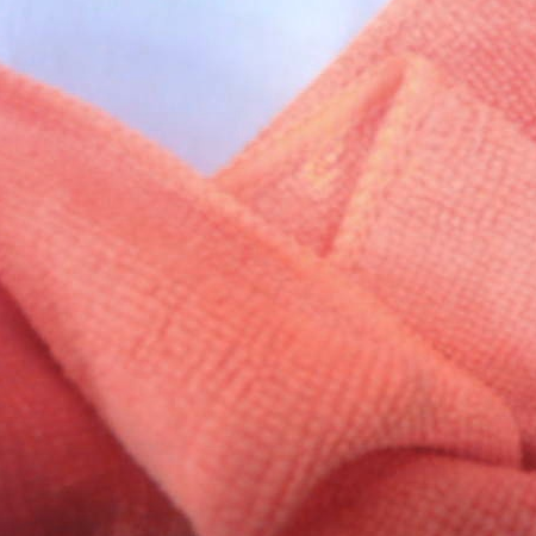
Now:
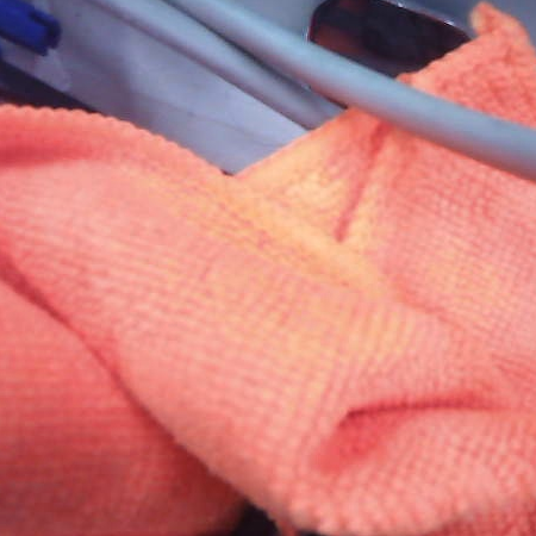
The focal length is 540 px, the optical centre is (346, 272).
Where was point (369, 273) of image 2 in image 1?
moved
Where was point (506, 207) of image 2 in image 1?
moved
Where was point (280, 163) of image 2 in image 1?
moved
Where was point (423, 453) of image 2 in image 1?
moved
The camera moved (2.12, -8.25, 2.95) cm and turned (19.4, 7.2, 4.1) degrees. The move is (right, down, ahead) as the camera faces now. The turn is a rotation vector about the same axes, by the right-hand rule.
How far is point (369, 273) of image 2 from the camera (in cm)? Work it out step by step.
Same point in image 1: it moved, so can't triangulate
Depth ≈ 9.8 cm
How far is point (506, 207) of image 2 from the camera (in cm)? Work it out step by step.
Same point in image 1: it moved, so can't triangulate
Depth ≈ 10.5 cm
